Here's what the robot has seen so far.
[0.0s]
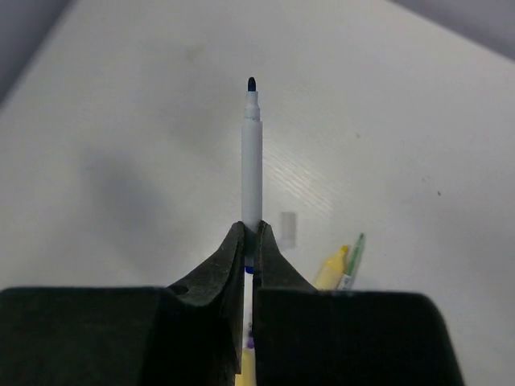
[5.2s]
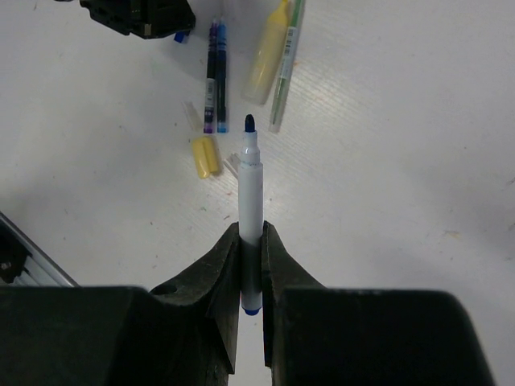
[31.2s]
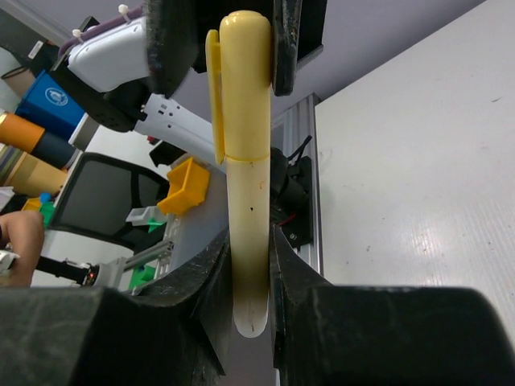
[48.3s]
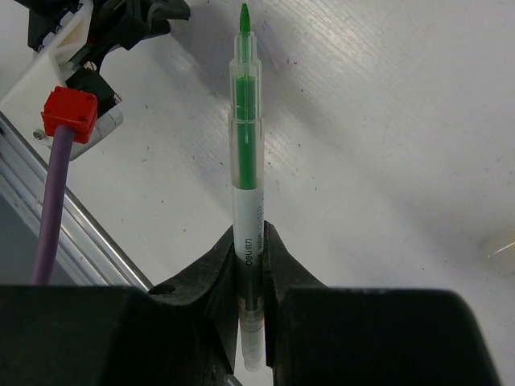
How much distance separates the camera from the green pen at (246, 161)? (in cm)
Somewhere near 8.7cm.
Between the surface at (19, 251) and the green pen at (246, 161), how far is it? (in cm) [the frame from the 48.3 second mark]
About 50.3cm.
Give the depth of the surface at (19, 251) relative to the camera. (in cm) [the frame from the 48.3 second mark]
Close to 44.5cm.
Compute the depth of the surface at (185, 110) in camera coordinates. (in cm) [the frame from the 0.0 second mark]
41.3cm from the camera.
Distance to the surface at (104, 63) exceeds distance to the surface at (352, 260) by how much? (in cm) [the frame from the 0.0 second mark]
Around 13.2cm, I think.
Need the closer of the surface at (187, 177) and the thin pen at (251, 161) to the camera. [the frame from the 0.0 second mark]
the thin pen at (251, 161)
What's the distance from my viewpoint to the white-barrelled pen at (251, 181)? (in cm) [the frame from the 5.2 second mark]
It's roughly 11.2cm from the lens.
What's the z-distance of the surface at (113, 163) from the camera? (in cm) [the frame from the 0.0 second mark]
Somewhere near 43.5cm.
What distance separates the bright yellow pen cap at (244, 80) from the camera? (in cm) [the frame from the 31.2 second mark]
Roughly 8.7cm.
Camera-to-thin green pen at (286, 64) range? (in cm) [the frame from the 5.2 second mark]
Around 31.1cm.
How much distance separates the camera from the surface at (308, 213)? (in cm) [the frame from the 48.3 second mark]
The depth is 28.0cm.
